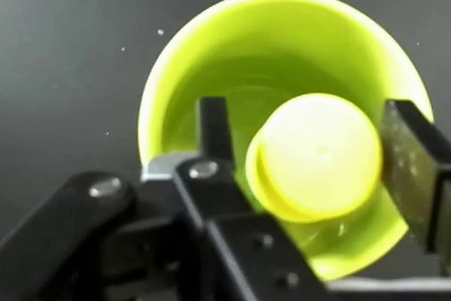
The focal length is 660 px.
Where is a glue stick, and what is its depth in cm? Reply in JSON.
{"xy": [321, 154], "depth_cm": 15.8}
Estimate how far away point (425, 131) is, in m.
0.147
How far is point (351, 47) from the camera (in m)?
0.204
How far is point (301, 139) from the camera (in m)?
0.159
